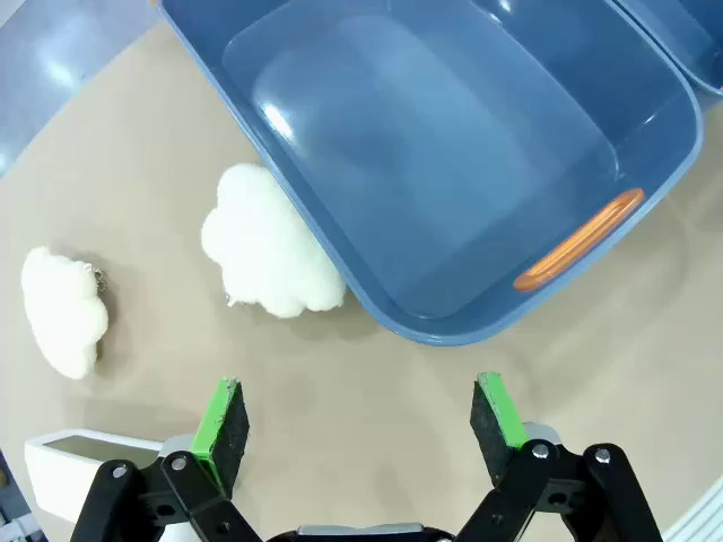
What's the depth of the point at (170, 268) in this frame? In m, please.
The depth is 0.265 metres.
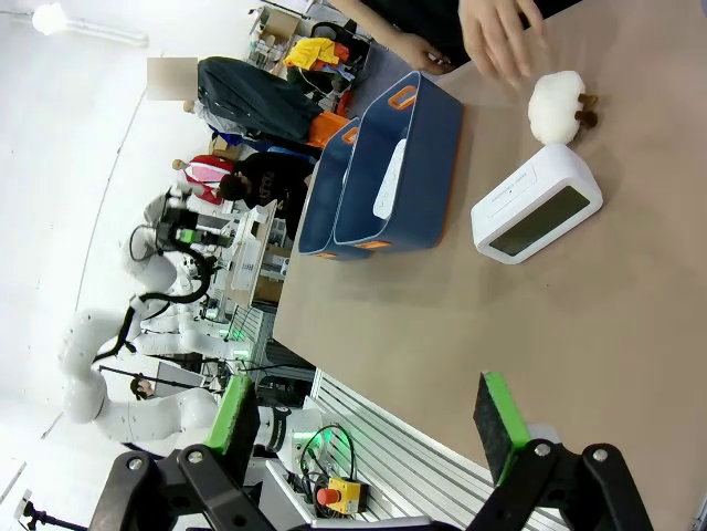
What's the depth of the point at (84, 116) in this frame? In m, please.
The depth is 3.778 metres.
